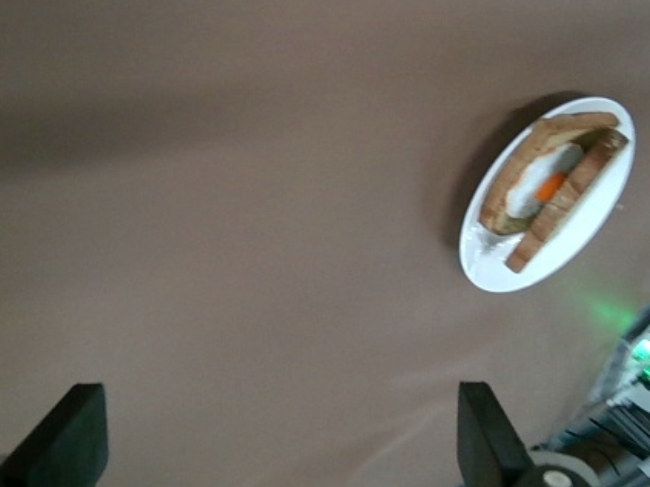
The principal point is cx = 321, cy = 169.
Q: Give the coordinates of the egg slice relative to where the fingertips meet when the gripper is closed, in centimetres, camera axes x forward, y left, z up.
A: [36.6, -22.1, 6.9]
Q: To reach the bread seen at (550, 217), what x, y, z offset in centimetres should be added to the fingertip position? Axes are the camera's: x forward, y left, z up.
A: [35.5, -21.1, 2.1]
